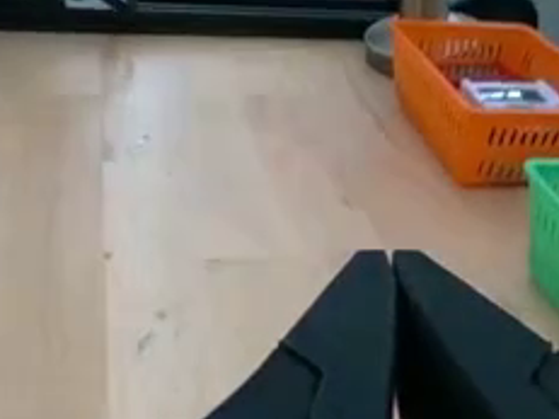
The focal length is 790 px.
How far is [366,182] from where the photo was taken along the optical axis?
466 mm

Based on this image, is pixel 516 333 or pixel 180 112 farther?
pixel 180 112

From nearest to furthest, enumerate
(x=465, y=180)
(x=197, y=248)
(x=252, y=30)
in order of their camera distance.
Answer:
(x=197, y=248) < (x=465, y=180) < (x=252, y=30)

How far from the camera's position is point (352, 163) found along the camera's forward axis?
0.48 m

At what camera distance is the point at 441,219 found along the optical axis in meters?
0.44

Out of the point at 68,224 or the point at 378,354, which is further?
the point at 68,224

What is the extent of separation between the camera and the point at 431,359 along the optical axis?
0.08m

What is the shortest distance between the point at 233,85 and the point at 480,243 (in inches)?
9.14

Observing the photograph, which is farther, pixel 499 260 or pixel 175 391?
pixel 499 260

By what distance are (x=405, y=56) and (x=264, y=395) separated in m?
0.49

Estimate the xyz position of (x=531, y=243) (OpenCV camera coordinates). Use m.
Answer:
(0.126, 0.017, 0.390)

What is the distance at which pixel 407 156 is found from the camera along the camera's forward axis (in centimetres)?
50.1

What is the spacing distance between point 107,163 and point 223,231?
9.3 centimetres

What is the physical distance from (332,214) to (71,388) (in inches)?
7.00

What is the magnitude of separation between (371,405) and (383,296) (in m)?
0.03

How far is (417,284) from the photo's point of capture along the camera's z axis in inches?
3.64

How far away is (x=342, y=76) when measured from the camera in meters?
0.61

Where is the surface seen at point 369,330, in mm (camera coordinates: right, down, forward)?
(9, 12, 79)

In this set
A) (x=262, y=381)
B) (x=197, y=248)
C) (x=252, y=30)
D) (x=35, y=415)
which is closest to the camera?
(x=262, y=381)

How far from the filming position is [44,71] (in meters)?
0.56

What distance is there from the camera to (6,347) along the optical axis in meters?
0.33

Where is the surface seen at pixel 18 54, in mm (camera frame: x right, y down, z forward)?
(-195, -116, 585)

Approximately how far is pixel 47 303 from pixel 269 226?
0.402 ft
